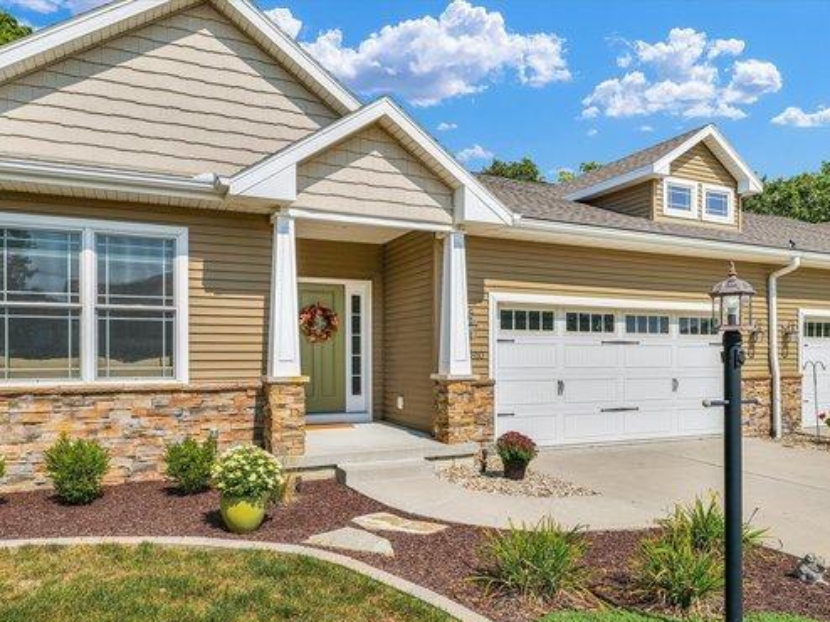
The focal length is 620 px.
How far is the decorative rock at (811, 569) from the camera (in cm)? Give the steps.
Opposite edges: (793, 570), (827, 570)
Actual size ≈ 23.4 cm
Size in pixels = 827 - 793 = 34 px
Distance = focal length * actual size / size in pixels = 620 * 23.4 / 34 = 426.7 cm
